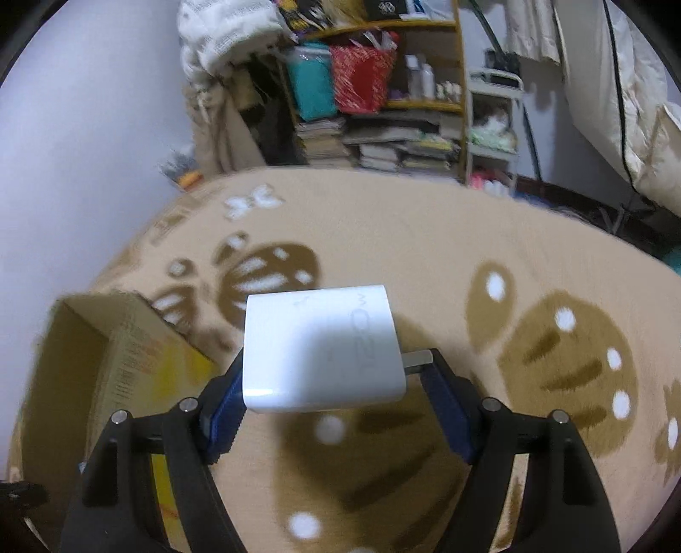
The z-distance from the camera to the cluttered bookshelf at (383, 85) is 26.4 in.
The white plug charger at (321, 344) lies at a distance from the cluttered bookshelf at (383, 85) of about 35.1 in.
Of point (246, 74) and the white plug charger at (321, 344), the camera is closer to the white plug charger at (321, 344).
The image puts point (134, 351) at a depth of 4.5 in.
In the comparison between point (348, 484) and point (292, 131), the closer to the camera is point (348, 484).
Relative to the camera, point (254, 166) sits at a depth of 41.2 in.
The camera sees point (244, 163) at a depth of 40.6 in.
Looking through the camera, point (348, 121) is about 36.3 in away.
